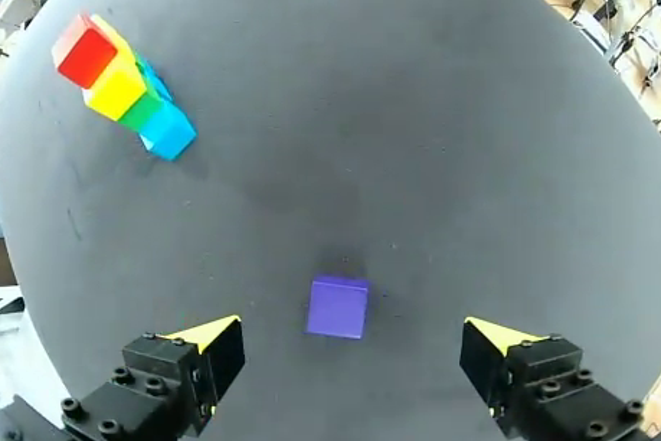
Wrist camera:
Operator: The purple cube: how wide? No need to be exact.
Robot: 3 cm
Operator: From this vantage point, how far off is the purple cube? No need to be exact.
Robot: 16 cm
